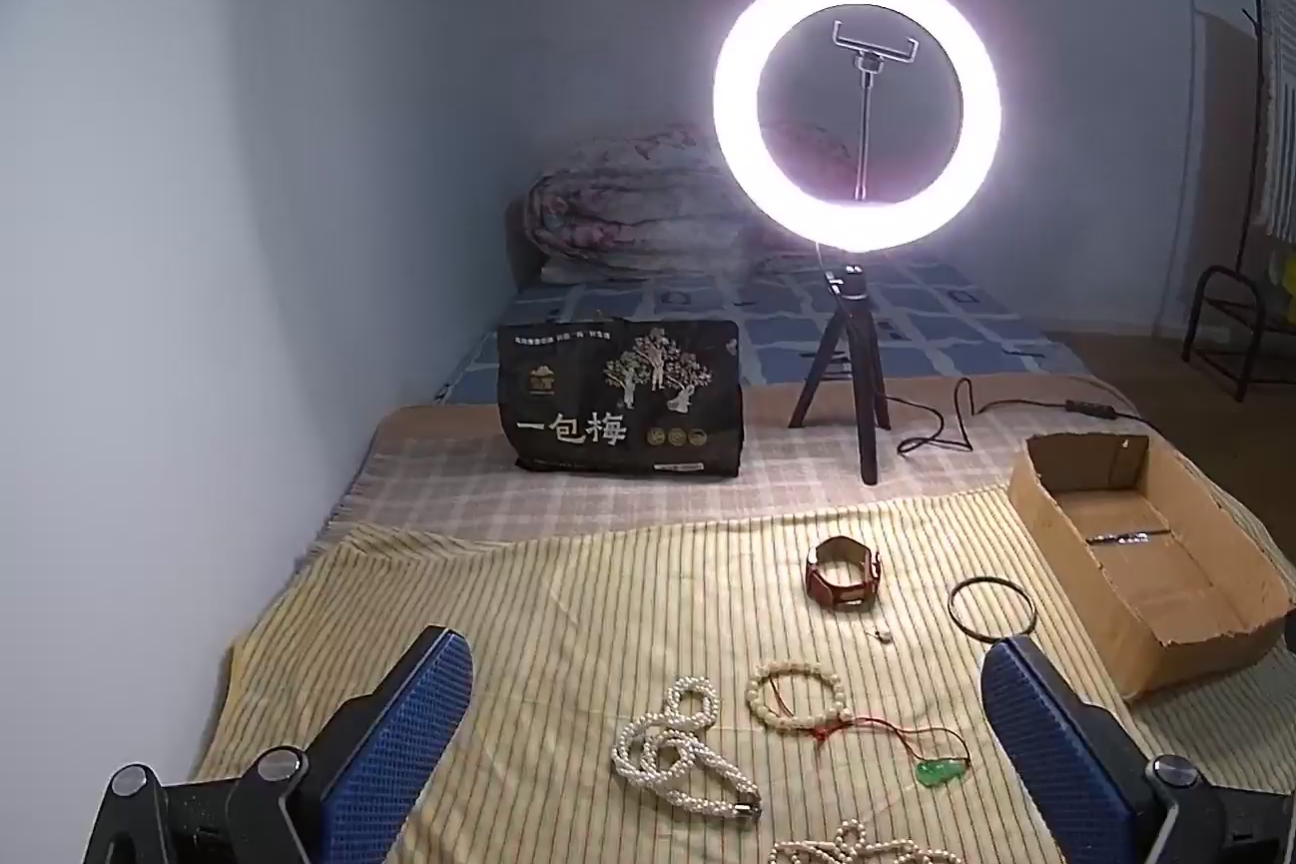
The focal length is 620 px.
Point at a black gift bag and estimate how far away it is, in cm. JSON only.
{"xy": [589, 396], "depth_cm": 57.5}
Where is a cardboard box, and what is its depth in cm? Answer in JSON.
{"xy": [1171, 589], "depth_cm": 41.1}
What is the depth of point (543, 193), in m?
1.141
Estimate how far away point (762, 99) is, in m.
0.441
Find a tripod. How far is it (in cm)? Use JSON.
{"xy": [850, 319], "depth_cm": 56.3}
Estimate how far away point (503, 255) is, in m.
1.154
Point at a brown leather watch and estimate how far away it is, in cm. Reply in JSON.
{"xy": [839, 548], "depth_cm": 48.4}
